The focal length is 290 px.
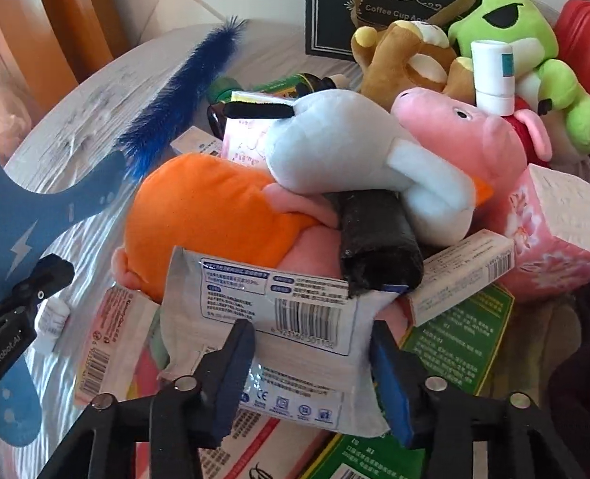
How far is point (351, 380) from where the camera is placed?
0.10 meters

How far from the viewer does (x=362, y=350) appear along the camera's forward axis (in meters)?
0.10

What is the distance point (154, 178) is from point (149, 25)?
0.62 metres

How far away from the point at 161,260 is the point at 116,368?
0.06 meters

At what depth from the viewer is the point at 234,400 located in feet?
0.27

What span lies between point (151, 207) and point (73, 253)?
16.4cm

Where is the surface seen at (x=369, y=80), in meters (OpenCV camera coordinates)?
(0.061, -0.136, 0.219)

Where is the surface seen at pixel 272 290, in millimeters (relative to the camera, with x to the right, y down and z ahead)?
(-9, 20, 113)

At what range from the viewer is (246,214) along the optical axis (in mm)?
144

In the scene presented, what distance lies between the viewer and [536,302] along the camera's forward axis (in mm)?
148

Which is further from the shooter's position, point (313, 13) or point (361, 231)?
point (313, 13)

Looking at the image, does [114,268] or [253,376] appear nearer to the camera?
[253,376]

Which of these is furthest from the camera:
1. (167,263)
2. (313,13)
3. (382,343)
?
(313,13)

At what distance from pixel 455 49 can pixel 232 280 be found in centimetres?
31.6

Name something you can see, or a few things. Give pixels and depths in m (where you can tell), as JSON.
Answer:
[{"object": "white barcoded pack", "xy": [297, 305], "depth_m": 0.110}, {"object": "blue bristle brush", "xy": [174, 96], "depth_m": 0.281}, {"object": "pink pig", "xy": [460, 135], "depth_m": 0.152}, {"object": "green frog", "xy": [508, 29]}, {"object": "orange plush", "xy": [208, 210], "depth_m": 0.143}, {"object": "black roll", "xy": [374, 239], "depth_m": 0.115}]

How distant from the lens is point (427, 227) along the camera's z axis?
14.2 cm

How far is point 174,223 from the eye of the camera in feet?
0.47

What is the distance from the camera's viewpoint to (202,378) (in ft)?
0.25
